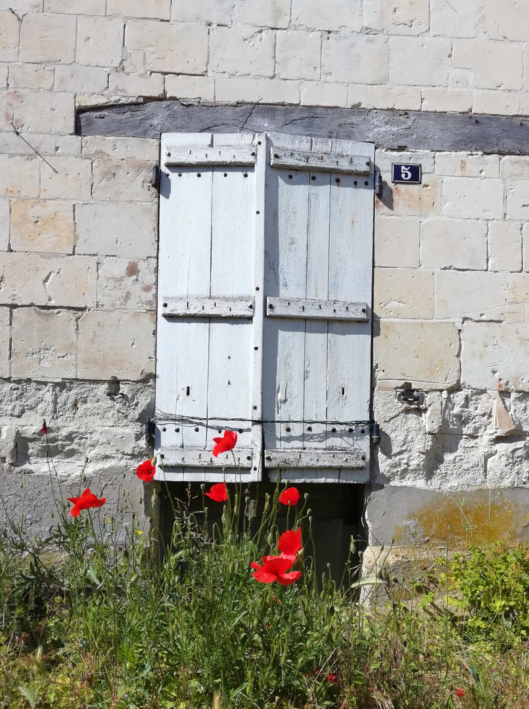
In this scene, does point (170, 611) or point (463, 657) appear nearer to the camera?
point (170, 611)

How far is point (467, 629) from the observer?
289 centimetres

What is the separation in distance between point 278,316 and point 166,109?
4.20 ft

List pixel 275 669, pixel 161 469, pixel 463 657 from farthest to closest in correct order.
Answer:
pixel 161 469 → pixel 463 657 → pixel 275 669

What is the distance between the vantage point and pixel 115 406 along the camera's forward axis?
3223mm

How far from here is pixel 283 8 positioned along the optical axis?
3443 mm

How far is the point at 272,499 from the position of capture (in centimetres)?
334

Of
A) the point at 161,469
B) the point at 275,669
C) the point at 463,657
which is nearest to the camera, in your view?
the point at 275,669

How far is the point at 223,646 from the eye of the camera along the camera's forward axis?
1.97m

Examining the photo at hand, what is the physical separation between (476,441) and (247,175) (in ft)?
6.19

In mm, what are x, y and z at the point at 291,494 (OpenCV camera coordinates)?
(90, 465, 2082)

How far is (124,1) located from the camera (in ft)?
11.1

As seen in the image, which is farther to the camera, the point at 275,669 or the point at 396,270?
the point at 396,270

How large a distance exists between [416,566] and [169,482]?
134 centimetres

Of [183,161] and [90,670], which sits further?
[183,161]

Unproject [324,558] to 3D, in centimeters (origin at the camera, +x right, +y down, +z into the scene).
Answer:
(34, 115, 352)

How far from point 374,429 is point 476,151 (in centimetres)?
164

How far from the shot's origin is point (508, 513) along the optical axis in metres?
3.33

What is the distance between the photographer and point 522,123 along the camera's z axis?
11.5 ft

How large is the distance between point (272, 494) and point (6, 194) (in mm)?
2132

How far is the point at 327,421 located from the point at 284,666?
56.6 inches

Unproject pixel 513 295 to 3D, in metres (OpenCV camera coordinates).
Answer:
(1.36, -0.32, 3.41)

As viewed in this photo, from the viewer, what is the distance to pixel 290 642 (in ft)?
6.61
